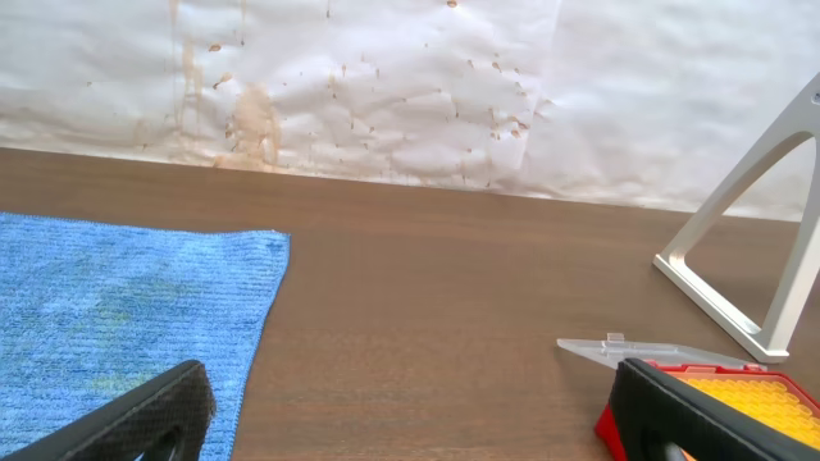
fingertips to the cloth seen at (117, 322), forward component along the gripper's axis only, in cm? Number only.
16.5
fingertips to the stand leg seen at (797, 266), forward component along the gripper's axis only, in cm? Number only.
26.2
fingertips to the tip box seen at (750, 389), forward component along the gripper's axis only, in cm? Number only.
14.2
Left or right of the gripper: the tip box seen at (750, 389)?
right
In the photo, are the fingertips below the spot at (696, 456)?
No.
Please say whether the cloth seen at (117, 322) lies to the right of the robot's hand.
No.
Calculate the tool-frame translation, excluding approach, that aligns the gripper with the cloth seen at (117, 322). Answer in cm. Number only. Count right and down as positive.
(-22.7, 12.7)
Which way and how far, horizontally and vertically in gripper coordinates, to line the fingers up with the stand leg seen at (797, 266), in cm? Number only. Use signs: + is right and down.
(33.2, 11.5)
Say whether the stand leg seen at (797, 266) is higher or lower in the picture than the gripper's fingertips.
Higher.
